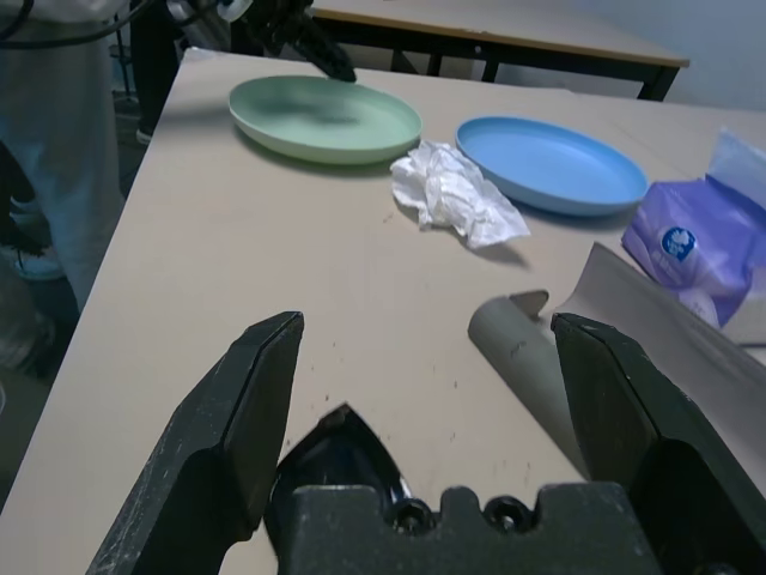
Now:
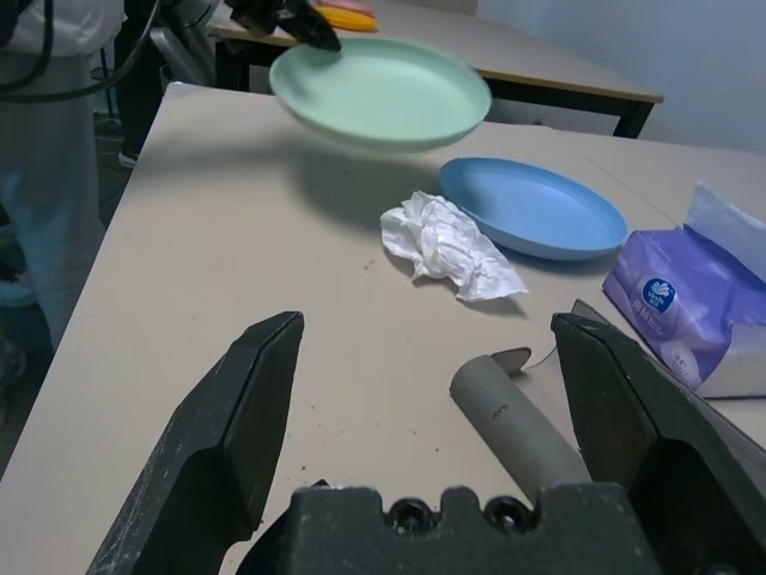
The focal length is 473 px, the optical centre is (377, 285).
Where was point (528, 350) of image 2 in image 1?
[546, 293]
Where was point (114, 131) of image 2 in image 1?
[131, 109]
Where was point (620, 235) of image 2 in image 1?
[640, 190]
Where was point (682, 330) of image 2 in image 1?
[702, 277]
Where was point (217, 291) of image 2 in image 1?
[239, 239]
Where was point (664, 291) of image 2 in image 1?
[684, 240]
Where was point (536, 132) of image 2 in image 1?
[557, 95]
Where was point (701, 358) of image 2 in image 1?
[721, 304]
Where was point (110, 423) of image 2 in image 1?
[142, 353]
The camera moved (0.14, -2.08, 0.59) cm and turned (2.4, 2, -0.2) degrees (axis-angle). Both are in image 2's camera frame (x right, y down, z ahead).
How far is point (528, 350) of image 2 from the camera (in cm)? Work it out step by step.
In image 1: (546, 293)
Lens distortion: small
Corrected for the turn = (546, 293) rotated by (-2.4, -2, 0.2) degrees = (528, 313)
Disparity in y = 313 - 350 = -37 px
Pixels from centre = 313 - 285 = 28 px
Depth = (focal length * move down - pixels from centre * move ahead) / disparity = (473 * (-2.08) - 28 * 0.59) / (-37) = (-983.84 - 16.52) / (-37) = -1000.36 / (-37) = 27.0 cm
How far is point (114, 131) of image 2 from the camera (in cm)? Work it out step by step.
In image 1: (131, 109)
Lens distortion: small
Corrected for the turn = (131, 109) rotated by (-2.4, -2, 0.2) degrees = (114, 127)
Disparity in y = 127 - 131 = -4 px, too small to triangulate
Depth by eye ~ 218.2 cm
